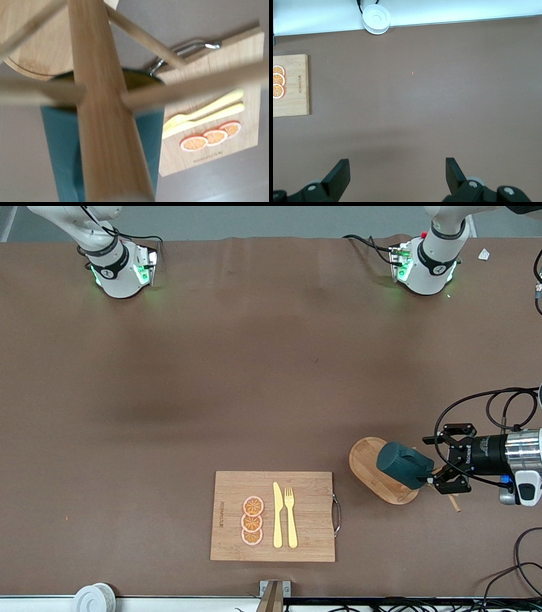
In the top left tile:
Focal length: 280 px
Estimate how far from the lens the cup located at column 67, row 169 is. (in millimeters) 146 mm
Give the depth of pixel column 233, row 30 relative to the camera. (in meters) 0.418 m
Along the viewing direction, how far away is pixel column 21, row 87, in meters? 0.102 m
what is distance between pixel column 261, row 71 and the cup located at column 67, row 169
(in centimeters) 10.5 cm
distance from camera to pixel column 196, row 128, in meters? 0.547 m
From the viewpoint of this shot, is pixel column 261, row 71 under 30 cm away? Yes
